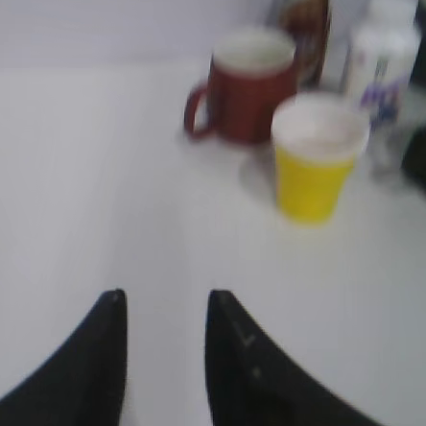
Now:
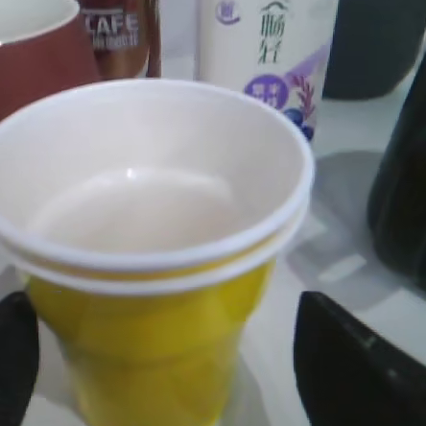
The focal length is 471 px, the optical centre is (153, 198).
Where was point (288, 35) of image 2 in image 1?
[388, 71]
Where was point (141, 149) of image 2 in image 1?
[316, 119]
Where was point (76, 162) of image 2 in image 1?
[294, 122]
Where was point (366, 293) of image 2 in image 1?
[398, 186]
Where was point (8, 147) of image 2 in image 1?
[278, 116]
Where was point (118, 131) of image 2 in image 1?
[309, 113]
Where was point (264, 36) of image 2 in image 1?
[376, 71]
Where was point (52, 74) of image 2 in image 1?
[281, 82]
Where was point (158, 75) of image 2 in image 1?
[322, 68]
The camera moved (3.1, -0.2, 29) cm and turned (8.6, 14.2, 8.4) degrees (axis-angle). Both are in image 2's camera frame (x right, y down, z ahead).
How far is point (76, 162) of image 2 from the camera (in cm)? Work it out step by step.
Match in image 1: (294, 122)
Lens distortion: small
With the camera's turn undone = (294, 122) rotated by (-8.6, -14.2, -8.4) degrees = (166, 185)
Disparity in x = 166 - 76 = 90 px
Pixels from centre = 166 - 153 = 13 px
Depth = (focal length × move right - pixels from centre × move ahead) / disparity = (471 × 3.1 - 13 × 29) / 90 = (1460.1 - 377) / 90 = 1083.1 / 90 = 12.0 cm
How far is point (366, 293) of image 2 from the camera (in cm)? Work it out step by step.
Match in image 1: (398, 186)
Lens distortion: small
With the camera's turn undone = (398, 186) rotated by (-8.6, -14.2, -8.4) degrees = (266, 230)
Disparity in x = 266 - 366 = -100 px
Pixels from centre = 266 - 153 = 113 px
Depth = (focal length × move right - pixels from centre × move ahead) / disparity = (471 × 3.1 - 113 × 29) / (-100) = (1460.1 - 3277) / (-100) = -1816.9 / (-100) = 18.2 cm
